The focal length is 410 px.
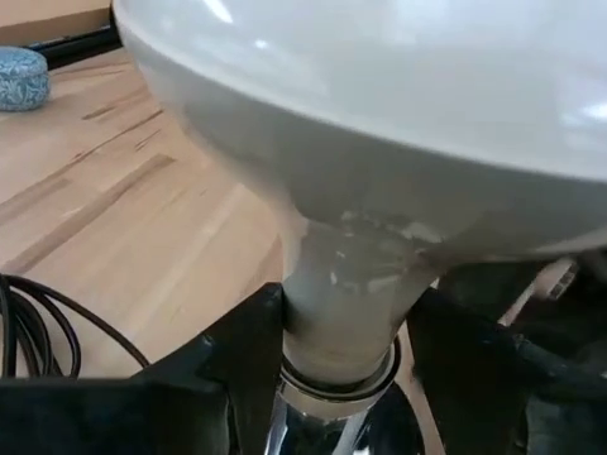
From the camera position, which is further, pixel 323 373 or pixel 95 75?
pixel 95 75

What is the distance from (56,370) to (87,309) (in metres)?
0.033

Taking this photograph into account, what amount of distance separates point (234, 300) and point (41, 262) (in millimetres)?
104

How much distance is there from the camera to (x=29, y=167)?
27.7 cm

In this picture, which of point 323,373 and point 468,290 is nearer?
point 323,373

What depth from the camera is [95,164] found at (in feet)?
0.971

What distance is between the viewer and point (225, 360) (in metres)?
0.065

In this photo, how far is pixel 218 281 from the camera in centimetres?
23.0

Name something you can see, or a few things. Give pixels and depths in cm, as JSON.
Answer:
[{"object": "lightbulb", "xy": [420, 140], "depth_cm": 4.6}]

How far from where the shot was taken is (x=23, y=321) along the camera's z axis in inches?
6.69

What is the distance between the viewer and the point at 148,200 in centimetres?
27.6

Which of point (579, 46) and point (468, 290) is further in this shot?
point (468, 290)

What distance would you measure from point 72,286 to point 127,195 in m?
0.087

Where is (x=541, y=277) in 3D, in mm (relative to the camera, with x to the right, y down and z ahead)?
(94, 20, 162)

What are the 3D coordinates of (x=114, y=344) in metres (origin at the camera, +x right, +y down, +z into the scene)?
(-0.087, 0.054, 0.185)

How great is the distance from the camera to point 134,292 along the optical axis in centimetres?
21.1

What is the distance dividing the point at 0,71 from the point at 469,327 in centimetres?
38.3

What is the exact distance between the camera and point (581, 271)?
15.4 centimetres
